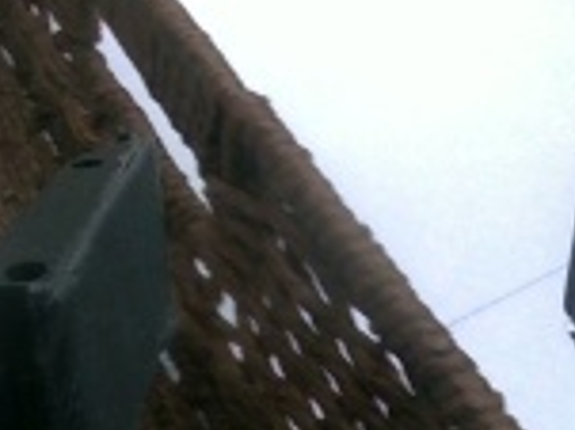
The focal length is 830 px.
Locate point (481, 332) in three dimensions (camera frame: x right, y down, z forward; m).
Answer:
(0.066, 0.040, 0.278)

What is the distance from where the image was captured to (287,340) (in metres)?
0.18

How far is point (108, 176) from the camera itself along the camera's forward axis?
10.0cm

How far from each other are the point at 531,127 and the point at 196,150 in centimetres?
19.6

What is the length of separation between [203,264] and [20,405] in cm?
12.7

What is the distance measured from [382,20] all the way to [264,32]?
0.06m

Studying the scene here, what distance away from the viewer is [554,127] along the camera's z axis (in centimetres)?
34.7

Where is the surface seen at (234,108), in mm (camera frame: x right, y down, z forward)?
(-11, -21, 170)

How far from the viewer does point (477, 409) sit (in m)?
0.13

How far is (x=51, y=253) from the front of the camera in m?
0.08

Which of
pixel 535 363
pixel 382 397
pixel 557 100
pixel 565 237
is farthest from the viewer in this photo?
pixel 557 100

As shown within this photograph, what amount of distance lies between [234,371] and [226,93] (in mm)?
74

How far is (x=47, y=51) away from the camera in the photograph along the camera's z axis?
271 mm

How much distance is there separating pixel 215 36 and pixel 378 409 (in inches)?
9.46

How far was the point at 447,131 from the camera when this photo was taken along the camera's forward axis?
0.34 meters

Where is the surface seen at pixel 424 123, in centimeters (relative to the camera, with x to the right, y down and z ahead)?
(5.6, -3.7, 33.9)

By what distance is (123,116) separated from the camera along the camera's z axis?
0.778 feet

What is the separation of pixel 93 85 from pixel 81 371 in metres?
0.18

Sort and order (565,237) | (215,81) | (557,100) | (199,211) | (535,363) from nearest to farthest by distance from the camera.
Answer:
(215,81) → (199,211) → (535,363) → (565,237) → (557,100)

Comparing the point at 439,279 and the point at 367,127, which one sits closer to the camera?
the point at 439,279

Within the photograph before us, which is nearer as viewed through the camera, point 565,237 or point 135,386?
point 135,386

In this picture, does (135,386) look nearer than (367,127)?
Yes

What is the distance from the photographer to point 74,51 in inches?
9.96
